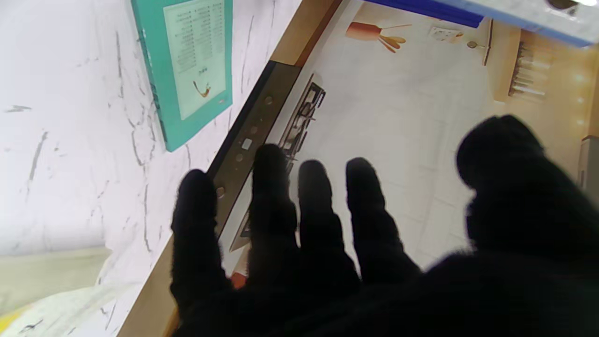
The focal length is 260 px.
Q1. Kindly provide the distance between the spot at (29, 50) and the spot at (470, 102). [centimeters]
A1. About 88.7 cm, straight-line.

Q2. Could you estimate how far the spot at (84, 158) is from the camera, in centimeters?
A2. It's 23.5 cm away.

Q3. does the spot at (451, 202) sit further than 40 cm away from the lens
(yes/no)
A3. yes

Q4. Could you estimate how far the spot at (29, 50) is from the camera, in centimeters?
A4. The camera is 16.4 cm from the spot at (29, 50).

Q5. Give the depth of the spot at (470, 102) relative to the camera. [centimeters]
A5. Depth: 72.1 cm.

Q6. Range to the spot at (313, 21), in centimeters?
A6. Approximately 84.4 cm.

